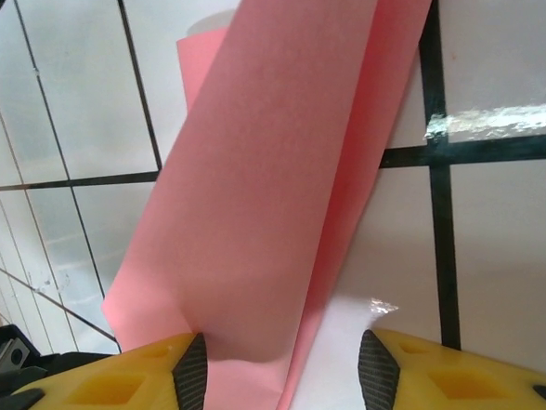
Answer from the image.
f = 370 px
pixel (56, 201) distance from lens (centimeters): 23.1
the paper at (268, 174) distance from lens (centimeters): 7.8
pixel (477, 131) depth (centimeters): 6.3
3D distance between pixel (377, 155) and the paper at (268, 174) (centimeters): 2.3
